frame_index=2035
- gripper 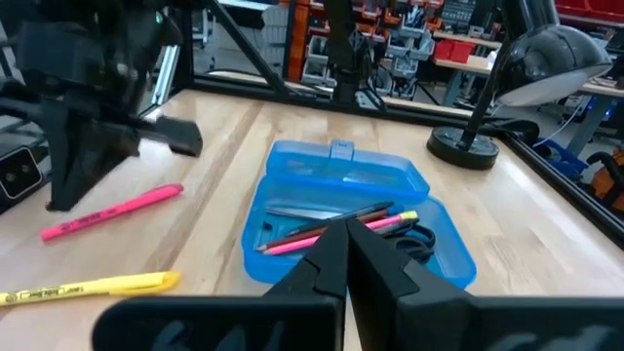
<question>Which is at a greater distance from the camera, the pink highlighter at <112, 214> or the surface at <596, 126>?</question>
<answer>The surface at <596, 126> is deeper.</answer>
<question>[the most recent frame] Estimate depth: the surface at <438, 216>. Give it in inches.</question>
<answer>It's about 14.5 inches away.</answer>
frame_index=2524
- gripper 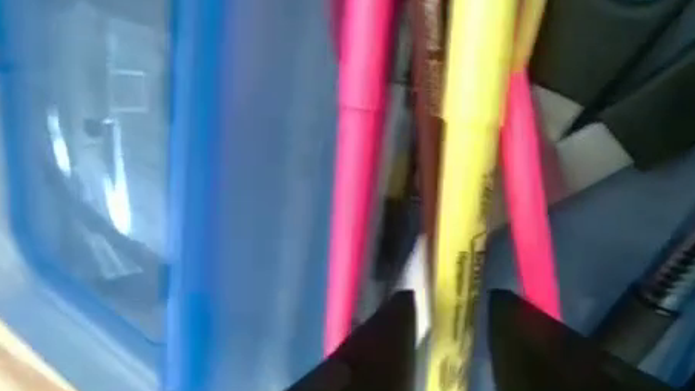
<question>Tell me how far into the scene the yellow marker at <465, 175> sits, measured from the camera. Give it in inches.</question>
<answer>Maybe 3.5 inches.</answer>
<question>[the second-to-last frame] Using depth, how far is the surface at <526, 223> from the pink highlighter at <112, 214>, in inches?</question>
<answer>roughly 20.1 inches</answer>
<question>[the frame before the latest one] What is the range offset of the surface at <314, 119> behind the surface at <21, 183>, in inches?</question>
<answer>12.6 inches farther.</answer>
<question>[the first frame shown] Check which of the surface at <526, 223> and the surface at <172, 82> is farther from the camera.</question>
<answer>Farther: the surface at <172, 82></answer>
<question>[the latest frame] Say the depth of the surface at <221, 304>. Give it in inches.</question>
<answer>That's 6.4 inches.</answer>
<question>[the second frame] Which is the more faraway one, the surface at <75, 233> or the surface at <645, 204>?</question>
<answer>The surface at <75, 233> is the farther one.</answer>
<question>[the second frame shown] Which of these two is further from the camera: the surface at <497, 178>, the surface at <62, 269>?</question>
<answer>The more distant is the surface at <62, 269>.</answer>
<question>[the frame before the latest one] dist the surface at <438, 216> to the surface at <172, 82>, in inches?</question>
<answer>Estimated: 22.9 inches.</answer>
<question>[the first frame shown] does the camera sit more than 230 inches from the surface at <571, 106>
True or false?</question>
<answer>false</answer>
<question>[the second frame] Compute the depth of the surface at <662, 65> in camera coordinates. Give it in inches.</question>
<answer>3.4 inches.</answer>
